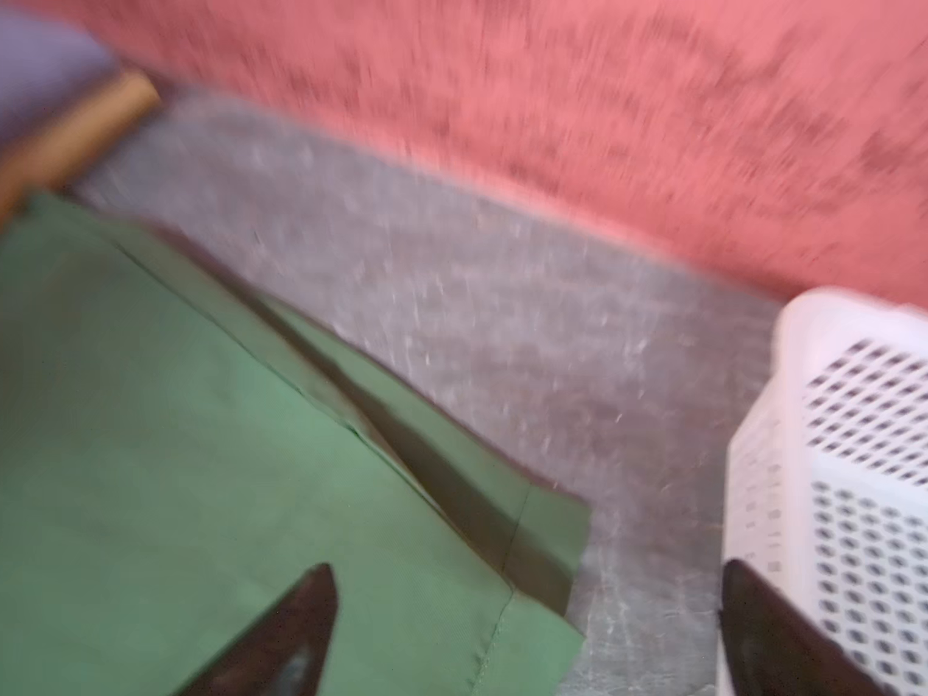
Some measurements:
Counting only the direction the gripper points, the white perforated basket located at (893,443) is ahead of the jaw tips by 0.14 m.
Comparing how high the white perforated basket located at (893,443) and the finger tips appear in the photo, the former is higher.
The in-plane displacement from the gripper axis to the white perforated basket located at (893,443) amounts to 0.23 m right and 0.07 m down.
